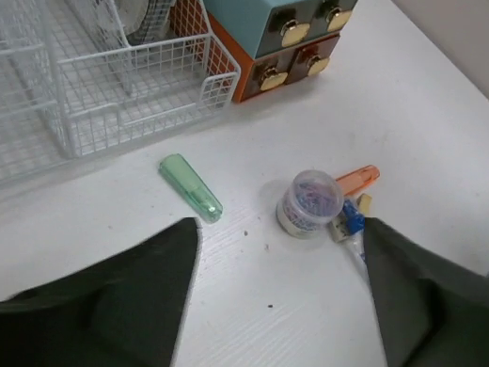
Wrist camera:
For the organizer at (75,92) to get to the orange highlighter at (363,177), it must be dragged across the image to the right.
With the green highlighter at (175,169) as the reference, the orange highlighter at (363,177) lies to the right in the picture.
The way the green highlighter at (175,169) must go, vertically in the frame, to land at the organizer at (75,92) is up.
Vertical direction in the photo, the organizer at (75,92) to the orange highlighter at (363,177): down.
